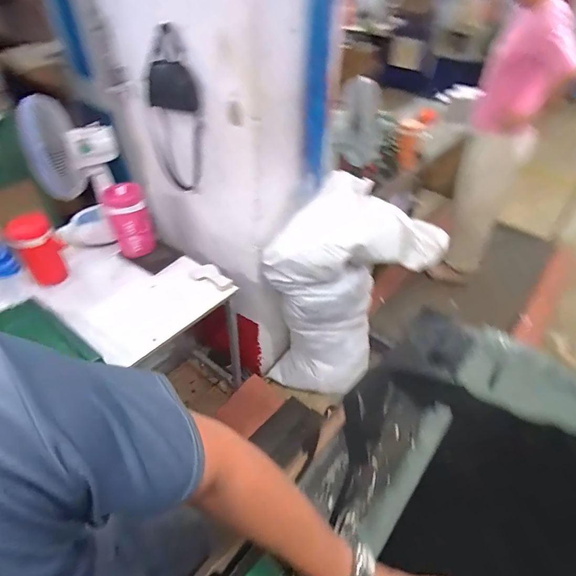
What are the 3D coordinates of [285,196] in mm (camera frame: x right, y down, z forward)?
(-9, -341, 1455)

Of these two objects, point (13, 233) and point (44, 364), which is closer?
point (44, 364)

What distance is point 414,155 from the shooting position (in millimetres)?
2256

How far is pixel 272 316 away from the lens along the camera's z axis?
1.767 metres

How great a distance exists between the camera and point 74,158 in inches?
56.27

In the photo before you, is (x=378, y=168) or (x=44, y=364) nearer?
(x=44, y=364)

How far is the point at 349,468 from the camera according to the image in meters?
0.654

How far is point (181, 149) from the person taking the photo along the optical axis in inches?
53.81

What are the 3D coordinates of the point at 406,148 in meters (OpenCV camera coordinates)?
(0.664, -0.785, 2.192)

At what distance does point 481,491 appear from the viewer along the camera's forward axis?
61.1cm

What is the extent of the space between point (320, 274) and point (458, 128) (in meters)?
1.554

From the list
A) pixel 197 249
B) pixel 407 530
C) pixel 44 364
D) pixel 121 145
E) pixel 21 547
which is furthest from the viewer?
pixel 197 249

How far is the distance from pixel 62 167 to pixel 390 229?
120.6cm

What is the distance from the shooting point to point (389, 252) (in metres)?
1.330

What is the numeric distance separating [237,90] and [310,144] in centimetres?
32.4

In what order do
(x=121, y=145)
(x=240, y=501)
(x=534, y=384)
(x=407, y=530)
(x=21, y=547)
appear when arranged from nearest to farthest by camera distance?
(x=21, y=547)
(x=240, y=501)
(x=407, y=530)
(x=534, y=384)
(x=121, y=145)

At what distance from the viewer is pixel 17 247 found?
1.288m

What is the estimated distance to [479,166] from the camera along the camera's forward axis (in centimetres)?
191.8

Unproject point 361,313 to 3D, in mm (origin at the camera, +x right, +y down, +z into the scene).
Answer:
(320, 113, 1696)

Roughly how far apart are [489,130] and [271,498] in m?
2.216

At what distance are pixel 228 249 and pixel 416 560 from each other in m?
1.249

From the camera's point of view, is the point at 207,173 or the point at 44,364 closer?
the point at 44,364

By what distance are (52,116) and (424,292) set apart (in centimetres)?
194.6
